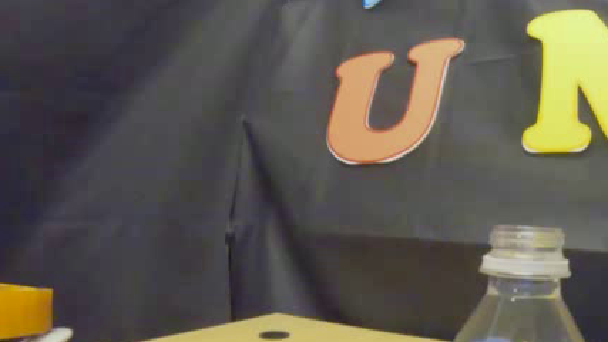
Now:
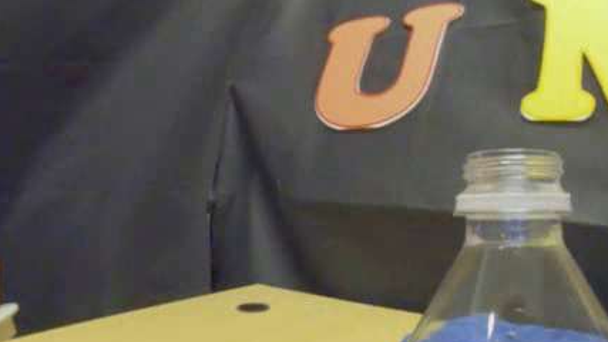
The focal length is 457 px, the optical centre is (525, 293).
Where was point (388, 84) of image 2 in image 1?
[395, 120]
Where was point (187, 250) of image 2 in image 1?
[207, 279]
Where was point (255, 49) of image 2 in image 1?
[265, 84]
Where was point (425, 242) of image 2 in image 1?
[435, 272]
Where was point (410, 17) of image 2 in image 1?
[414, 53]
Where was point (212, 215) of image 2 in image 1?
[230, 246]
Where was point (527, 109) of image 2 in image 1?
[528, 141]
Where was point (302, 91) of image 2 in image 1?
[314, 127]
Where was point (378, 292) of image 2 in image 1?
[393, 320]
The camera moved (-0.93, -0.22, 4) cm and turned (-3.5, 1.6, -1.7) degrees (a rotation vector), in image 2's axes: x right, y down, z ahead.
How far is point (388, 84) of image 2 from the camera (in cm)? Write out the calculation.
In image 1: (395, 120)
Lens distortion: too large to triangulate
Depth by eye ≈ 73.6 cm
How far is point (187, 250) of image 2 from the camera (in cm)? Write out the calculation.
In image 1: (207, 279)
Lens distortion: too large to triangulate
Depth by eye ≈ 86.8 cm
